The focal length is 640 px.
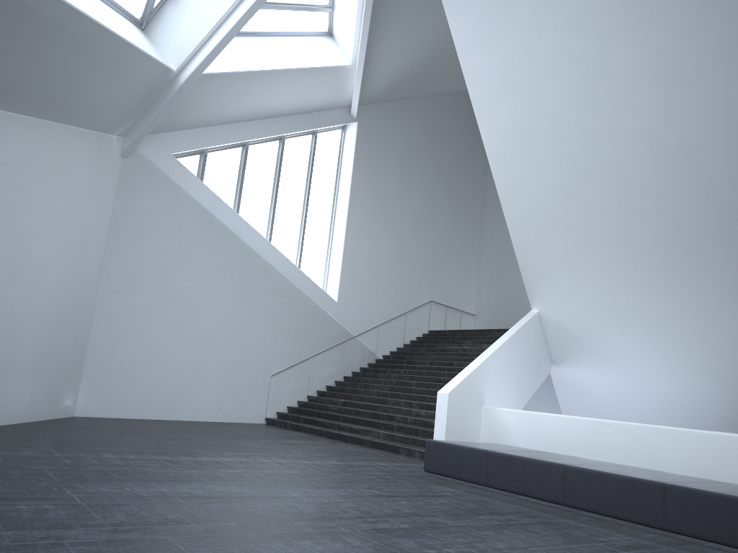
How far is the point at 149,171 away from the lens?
14506 millimetres

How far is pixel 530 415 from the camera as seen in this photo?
40.2ft

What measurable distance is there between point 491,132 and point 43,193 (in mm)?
8634

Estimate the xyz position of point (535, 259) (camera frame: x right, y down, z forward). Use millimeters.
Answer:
(4028, -409, 15431)

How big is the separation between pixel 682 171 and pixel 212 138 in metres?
10.7

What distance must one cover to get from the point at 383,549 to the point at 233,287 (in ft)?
40.3

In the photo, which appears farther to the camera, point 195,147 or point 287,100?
point 287,100

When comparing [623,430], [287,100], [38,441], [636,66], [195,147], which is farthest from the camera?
[287,100]

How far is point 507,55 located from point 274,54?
625 centimetres

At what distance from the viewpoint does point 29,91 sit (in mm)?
9381

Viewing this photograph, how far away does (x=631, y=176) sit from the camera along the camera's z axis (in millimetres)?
11450

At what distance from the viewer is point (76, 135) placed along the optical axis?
1164 cm

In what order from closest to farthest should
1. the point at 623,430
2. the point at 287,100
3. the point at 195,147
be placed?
the point at 623,430 → the point at 195,147 → the point at 287,100

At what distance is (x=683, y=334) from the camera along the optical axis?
523 inches

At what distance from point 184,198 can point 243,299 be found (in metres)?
3.04

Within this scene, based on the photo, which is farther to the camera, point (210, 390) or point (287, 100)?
point (287, 100)

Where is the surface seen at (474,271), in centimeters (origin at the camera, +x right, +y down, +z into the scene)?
(433, -22, 2624)

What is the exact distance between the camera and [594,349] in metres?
16.2

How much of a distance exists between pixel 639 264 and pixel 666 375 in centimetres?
343

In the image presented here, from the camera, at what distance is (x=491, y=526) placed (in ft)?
19.8

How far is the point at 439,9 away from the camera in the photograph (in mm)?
17470

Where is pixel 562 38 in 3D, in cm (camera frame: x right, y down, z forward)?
(319, -393, 1054)

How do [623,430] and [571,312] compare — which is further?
[571,312]
